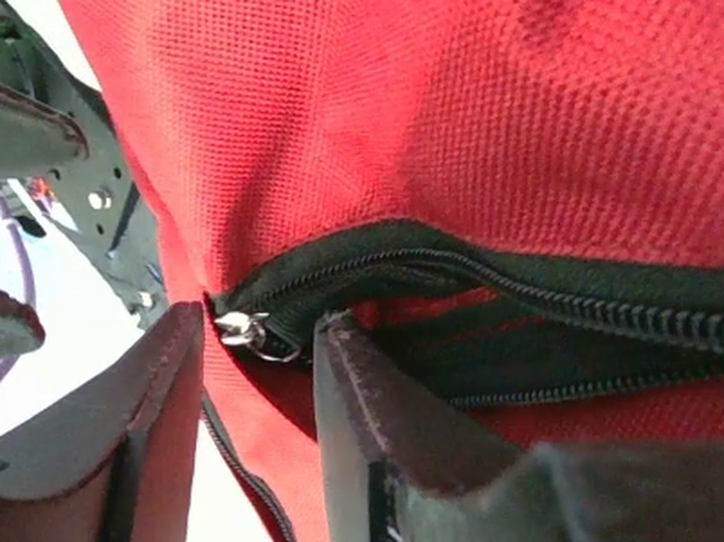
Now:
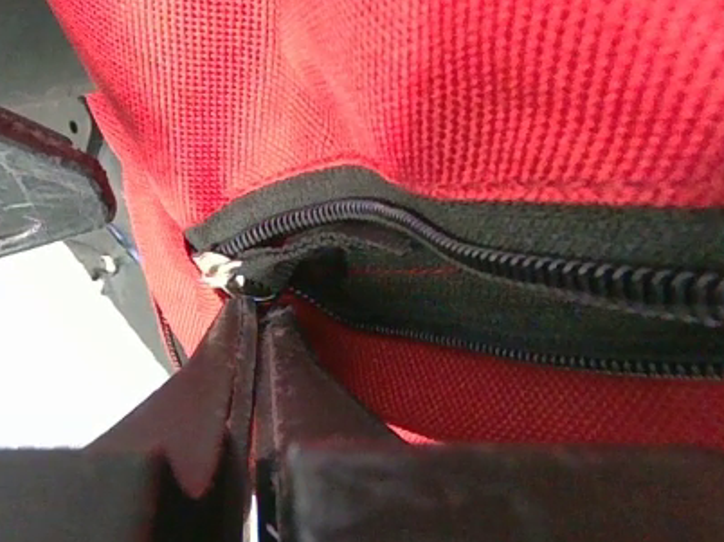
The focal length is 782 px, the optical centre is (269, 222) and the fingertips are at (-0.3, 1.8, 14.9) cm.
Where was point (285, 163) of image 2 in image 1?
[323, 225]
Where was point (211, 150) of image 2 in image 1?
[242, 221]
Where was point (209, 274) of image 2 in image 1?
[232, 334]
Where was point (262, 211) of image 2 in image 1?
[291, 271]
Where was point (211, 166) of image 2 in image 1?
[240, 235]
